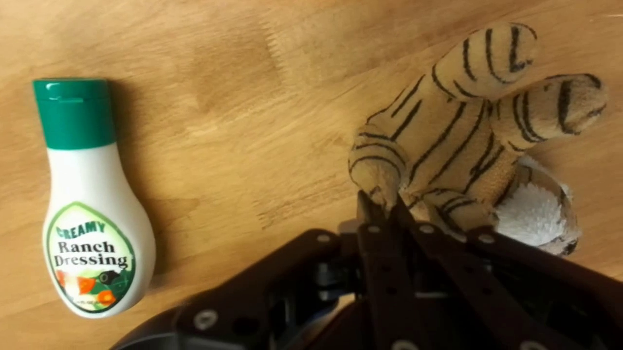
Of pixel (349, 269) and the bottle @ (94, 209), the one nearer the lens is pixel (349, 269).
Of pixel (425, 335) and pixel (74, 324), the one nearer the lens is pixel (425, 335).
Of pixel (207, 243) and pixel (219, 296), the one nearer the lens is pixel (219, 296).
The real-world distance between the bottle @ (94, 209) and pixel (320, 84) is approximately 15.2 cm.
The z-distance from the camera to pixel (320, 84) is 21.5 cm.
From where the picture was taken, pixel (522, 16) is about 19.5 cm away.
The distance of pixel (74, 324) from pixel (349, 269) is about 27.8 cm.
